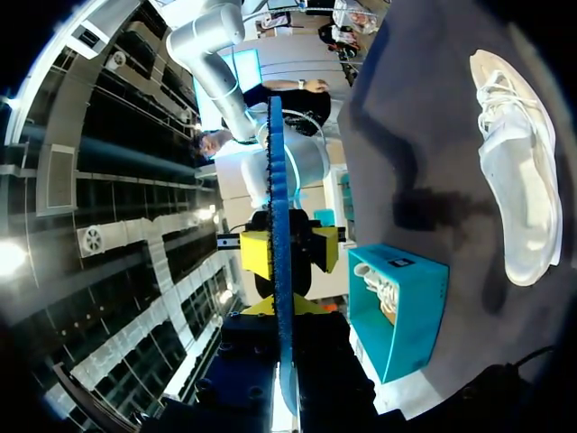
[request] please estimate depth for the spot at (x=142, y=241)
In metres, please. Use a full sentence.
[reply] From where the picture was taken, the spot at (x=142, y=241) is about 3.749 metres away.
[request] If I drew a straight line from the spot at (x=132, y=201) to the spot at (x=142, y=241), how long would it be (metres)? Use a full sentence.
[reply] The spot at (x=132, y=201) and the spot at (x=142, y=241) are 1.024 metres apart.
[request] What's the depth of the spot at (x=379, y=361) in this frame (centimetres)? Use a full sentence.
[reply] The camera sees the spot at (x=379, y=361) at a depth of 38.4 centimetres.
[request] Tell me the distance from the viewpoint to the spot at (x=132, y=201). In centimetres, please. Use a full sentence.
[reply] The camera is separated from the spot at (x=132, y=201) by 347.5 centimetres.
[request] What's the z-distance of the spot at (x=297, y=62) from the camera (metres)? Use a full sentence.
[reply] The spot at (x=297, y=62) has a depth from the camera of 1.875 metres.
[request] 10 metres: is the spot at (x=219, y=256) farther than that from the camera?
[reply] No
